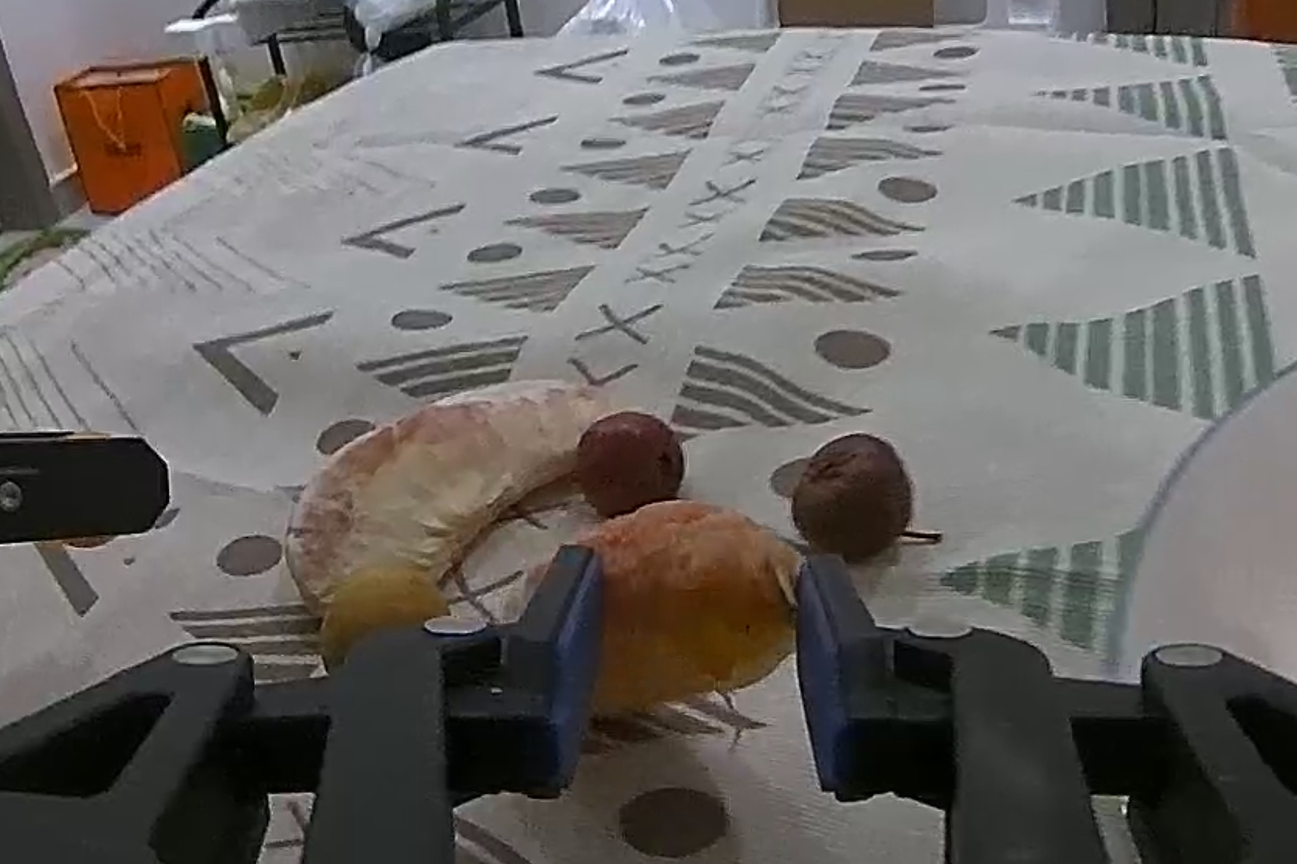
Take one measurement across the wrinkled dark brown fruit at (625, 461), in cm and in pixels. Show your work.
Real size ≈ 2.4 cm
Endpoints: (576, 478), (680, 443)
Size in pixels = √((680 − 576)² + (478 − 443)²) = 110 px
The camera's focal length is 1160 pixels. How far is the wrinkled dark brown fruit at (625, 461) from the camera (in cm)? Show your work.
Depth = focal length × real size ÷ size in pixels = 1160 × 2.4 ÷ 110 = 25.3 cm
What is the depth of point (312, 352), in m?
0.327
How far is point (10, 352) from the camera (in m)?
0.369
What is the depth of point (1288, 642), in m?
0.173
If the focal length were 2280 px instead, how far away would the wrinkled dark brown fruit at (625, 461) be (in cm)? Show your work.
Depth = focal length × real size ÷ size in pixels = 2280 × 2.4 ÷ 110 = 49.7 cm
